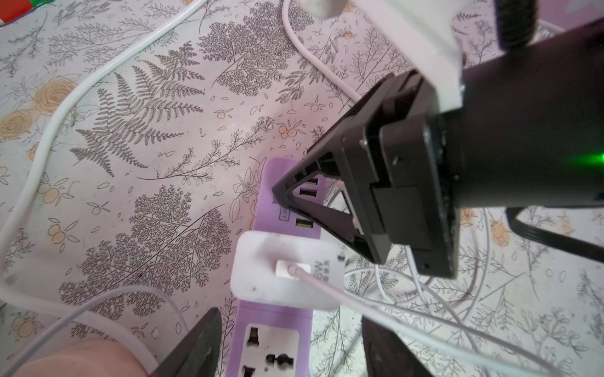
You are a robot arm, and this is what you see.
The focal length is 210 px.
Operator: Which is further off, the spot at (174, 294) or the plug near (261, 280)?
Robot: the spot at (174, 294)
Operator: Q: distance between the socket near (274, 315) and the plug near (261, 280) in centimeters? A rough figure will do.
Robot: about 5 centimeters
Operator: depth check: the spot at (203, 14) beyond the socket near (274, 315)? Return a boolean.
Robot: true
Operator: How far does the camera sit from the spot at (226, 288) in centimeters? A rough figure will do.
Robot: about 16 centimeters
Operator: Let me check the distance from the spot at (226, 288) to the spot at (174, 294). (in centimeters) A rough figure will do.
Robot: about 4 centimeters
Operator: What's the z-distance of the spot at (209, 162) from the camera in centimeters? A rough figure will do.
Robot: about 19 centimeters
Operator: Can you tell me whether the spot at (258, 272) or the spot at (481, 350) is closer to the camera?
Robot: the spot at (258, 272)
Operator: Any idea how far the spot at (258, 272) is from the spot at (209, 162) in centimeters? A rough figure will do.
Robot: about 13 centimeters
